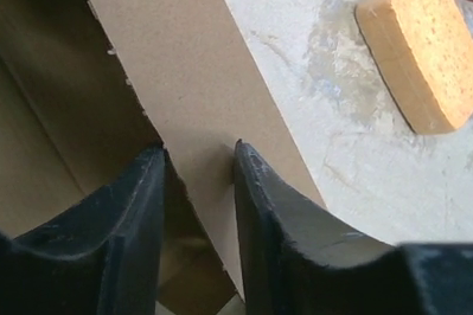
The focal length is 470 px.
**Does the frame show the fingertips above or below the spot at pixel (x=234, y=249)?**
Above.

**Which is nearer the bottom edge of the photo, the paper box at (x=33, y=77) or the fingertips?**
The fingertips.

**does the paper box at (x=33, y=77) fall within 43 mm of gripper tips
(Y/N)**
N.

